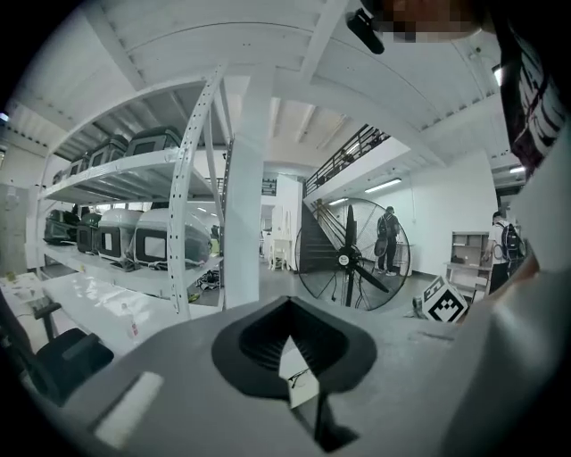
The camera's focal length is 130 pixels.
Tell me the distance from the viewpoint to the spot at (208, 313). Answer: approx. 30.0in
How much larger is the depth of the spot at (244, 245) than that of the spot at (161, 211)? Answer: approx. 14.0in
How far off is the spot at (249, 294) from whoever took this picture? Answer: approx. 31.5in
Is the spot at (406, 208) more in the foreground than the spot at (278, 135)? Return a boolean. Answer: true
